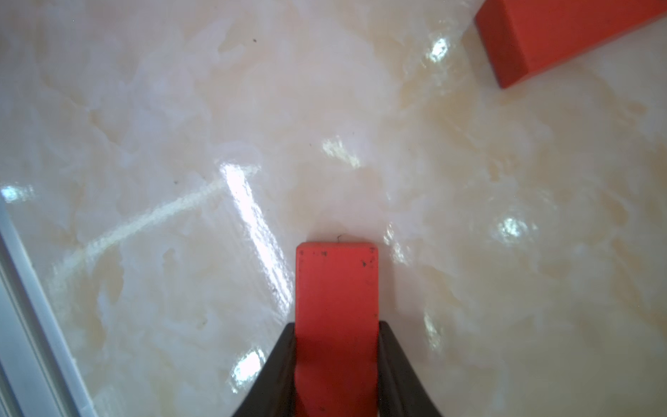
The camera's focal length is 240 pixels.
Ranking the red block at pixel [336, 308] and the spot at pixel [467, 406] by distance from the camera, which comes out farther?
spot at pixel [467, 406]

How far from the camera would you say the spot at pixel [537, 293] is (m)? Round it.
0.10

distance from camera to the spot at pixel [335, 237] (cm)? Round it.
10

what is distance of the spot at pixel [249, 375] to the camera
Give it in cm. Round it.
11

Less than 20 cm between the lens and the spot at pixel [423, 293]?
Yes.

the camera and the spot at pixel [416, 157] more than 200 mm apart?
No.

